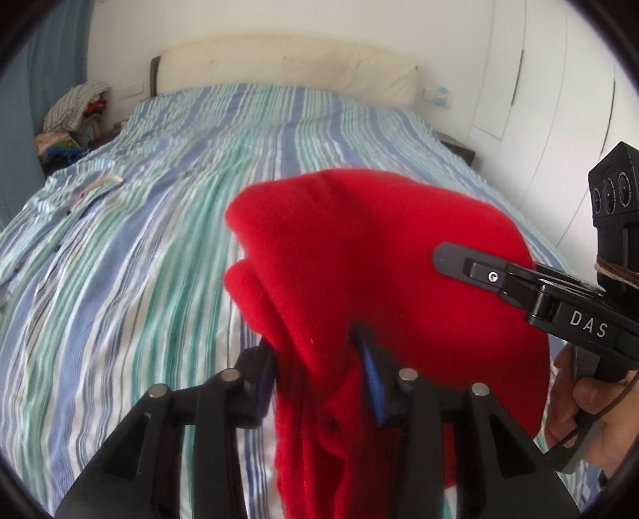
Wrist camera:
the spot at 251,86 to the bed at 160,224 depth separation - 66.2 cm
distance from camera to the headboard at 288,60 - 100.0 cm
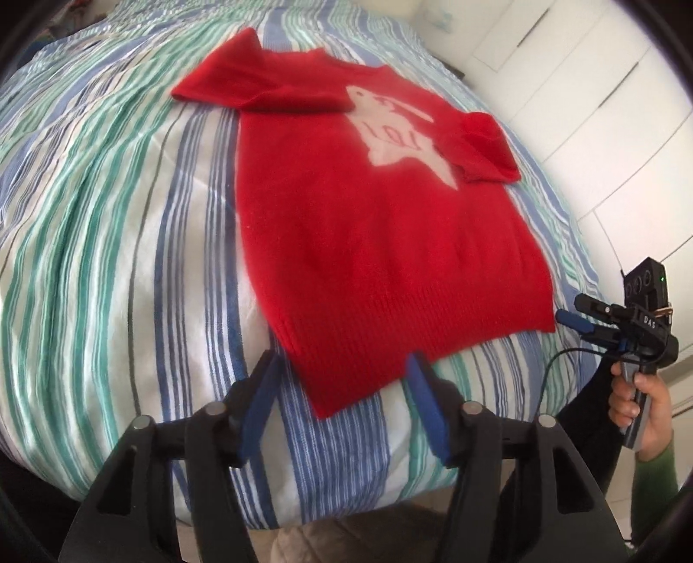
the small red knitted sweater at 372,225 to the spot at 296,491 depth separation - 7.8 cm
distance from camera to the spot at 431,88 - 43.2 cm
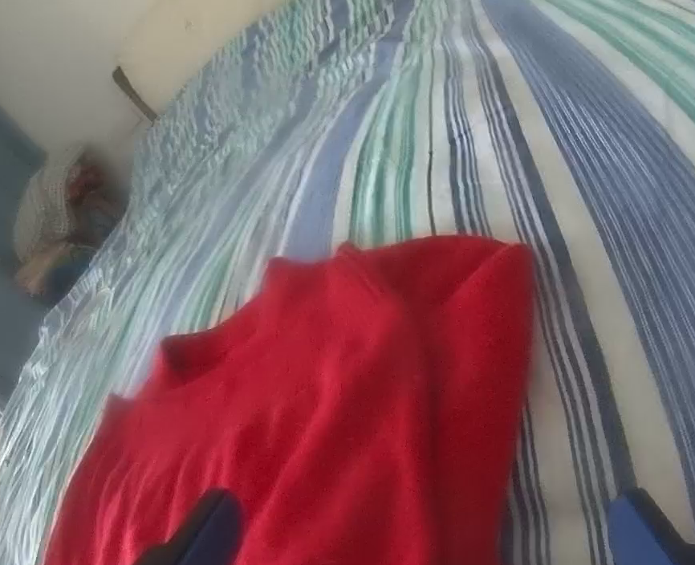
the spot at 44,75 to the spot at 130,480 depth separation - 152.8 cm
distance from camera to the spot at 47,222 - 186.7 cm
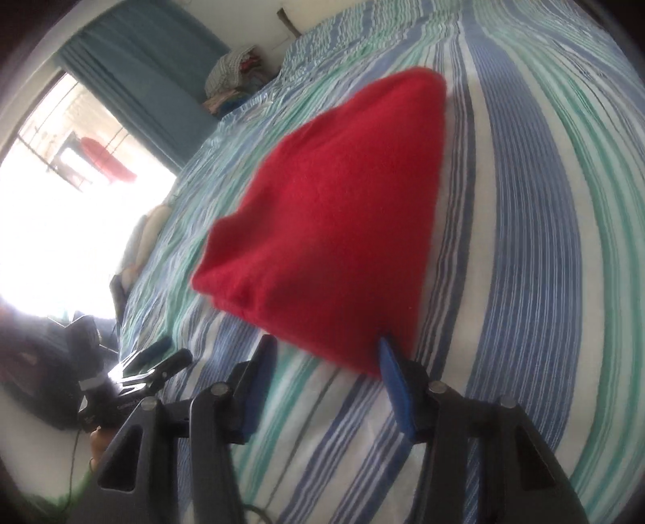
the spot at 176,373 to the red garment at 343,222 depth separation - 8.1 cm
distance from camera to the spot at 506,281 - 9.0 cm
